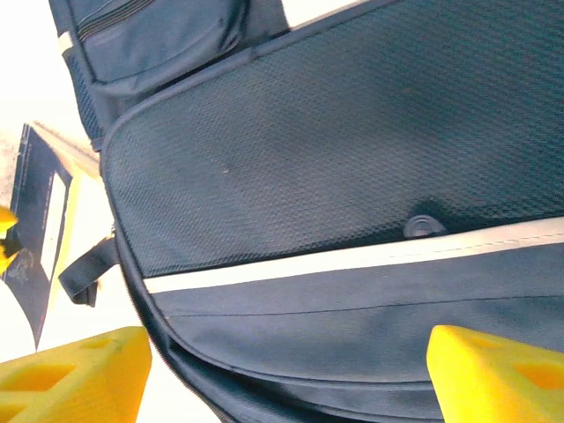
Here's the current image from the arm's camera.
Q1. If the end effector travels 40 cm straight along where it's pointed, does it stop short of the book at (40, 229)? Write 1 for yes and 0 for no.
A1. 0

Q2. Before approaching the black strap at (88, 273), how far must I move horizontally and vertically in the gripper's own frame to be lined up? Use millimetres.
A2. To line the gripper up with the black strap at (88, 273) in its own frame, it should move 176 mm to the left and 110 mm down.

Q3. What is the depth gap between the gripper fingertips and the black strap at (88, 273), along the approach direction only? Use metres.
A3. Looks like 0.182 m.

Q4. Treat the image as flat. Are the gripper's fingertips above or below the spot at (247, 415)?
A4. In the image, the gripper's fingertips are above the spot at (247, 415).

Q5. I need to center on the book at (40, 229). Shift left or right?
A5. Looks like left.

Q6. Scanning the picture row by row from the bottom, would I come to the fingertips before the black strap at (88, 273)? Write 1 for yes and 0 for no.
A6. 1.

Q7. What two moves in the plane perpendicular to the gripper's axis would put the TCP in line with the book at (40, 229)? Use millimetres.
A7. The alignment correction needed for the book at (40, 229) in the tool frame is 258 mm to the left and 100 mm down.

